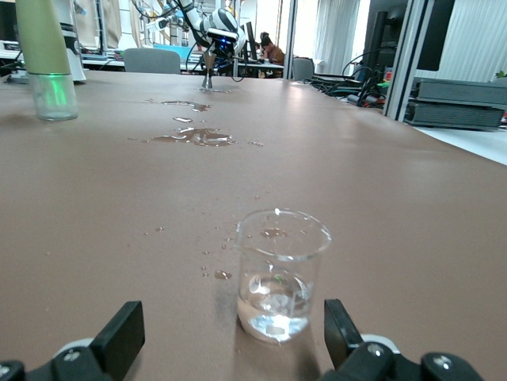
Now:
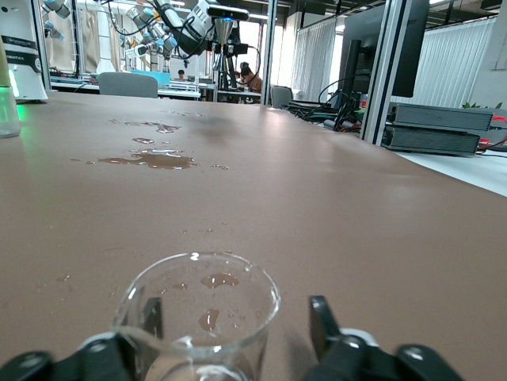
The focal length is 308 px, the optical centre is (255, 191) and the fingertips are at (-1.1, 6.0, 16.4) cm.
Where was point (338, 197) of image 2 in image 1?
[362, 170]
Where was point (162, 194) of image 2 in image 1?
[212, 167]
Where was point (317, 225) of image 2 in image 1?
[344, 194]
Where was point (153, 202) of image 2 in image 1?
[207, 174]
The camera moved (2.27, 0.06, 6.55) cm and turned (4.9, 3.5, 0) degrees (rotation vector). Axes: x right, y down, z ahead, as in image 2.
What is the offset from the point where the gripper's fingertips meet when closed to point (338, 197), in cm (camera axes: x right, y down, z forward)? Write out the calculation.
In image 1: (362, 170)
Lens distortion: small
With the camera's turn undone = (362, 170) rotated by (-4.9, -3.5, 0) degrees = (341, 197)
Shift in x = 341 - 338 = 3 px, too small to triangulate
Depth by eye: about 39.6 cm
Right of the camera = (x - centre x) * depth / focal length = (338 - 255) * 39.6 / 308 = 10.7 cm
Down from the camera = (y - centre y) * depth / focal length = (197 - 191) * 39.6 / 308 = 0.8 cm
Offset = (right, down, depth) - fingertips = (10.7, 0.8, 39.6) - (-1.1, 6.0, 16.4) = (11.8, -5.2, 23.2) cm
Is that point where the fingertips would close? no
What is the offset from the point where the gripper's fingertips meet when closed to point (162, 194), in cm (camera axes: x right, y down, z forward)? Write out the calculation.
In image 1: (212, 167)
Lens distortion: small
With the camera's turn undone = (212, 167) rotated by (-4.9, -3.5, 0) degrees = (193, 193)
Shift in x = 193 - 162 = 31 px
Pixels from centre = 193 - 255 = -62 px
Depth = (focal length * move right - pixels from centre * move ahead) / shift = (308 * 2.27 - (-62) * 6.55) / 31 = (699.16 - (-406.1)) / 31 = 1105.26 / 31 = 35.7 cm
Right of the camera = (x - centre x) * depth / focal length = (162 - 255) * 35.7 / 308 = -10.8 cm
Down from the camera = (y - centre y) * depth / focal length = (194 - 191) * 35.7 / 308 = 0.3 cm
Offset = (right, down, depth) - fingertips = (-10.8, 0.3, 35.7) - (-1.1, 6.0, 16.4) = (-9.7, -5.7, 19.3) cm
Is that point where the fingertips would close? no
